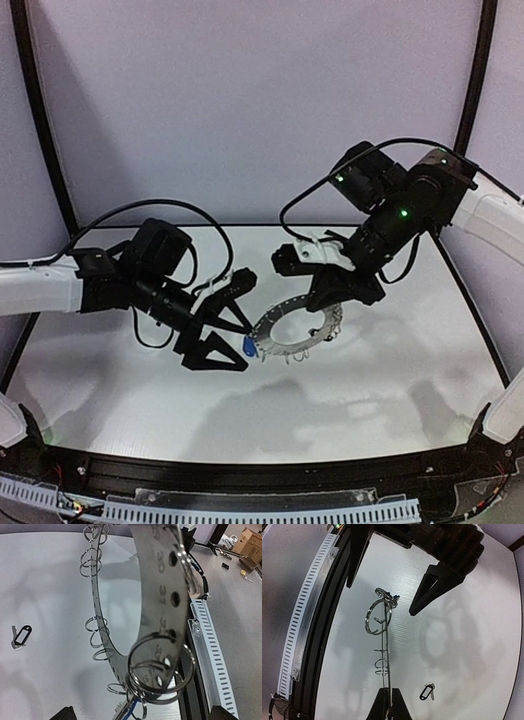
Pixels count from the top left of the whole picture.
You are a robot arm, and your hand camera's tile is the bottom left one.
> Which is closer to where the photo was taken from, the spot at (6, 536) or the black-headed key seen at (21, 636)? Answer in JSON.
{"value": "black-headed key seen at (21, 636)"}
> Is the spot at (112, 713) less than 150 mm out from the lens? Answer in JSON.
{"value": false}
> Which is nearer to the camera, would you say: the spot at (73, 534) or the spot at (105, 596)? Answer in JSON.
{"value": "spot at (105, 596)"}
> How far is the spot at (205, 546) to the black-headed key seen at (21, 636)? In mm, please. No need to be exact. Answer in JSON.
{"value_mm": 715}
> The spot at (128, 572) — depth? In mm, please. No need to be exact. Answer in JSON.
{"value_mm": 454}
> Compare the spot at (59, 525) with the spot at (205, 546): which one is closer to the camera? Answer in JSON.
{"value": "spot at (59, 525)"}
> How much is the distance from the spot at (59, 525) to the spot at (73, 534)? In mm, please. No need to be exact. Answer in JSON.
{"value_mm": 93}
